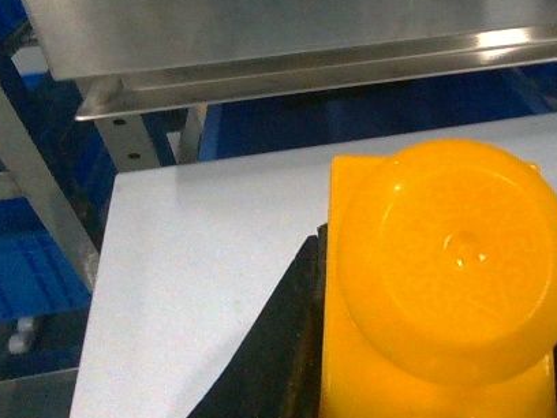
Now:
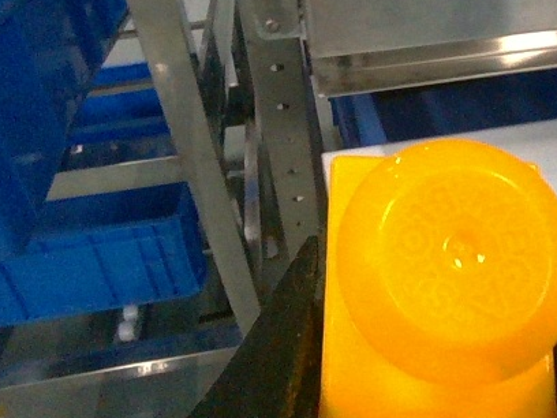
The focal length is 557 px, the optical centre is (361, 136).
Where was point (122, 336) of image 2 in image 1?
[12, 349]
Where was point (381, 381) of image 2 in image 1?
moved
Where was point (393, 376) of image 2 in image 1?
moved
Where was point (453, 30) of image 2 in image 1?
[202, 52]
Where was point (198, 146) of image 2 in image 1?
[30, 163]
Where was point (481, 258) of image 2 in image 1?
moved
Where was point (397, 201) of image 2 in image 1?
moved
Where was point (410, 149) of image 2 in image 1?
moved
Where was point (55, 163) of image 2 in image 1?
out of view
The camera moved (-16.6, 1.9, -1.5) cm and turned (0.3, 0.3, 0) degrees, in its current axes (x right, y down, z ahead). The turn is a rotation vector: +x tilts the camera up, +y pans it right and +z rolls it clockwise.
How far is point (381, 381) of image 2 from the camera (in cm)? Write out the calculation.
Match in image 1: it moved, so can't triangulate
Depth ≈ 6.8 cm
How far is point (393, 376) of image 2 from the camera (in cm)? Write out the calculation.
Match in image 1: it moved, so can't triangulate
Depth ≈ 6.8 cm
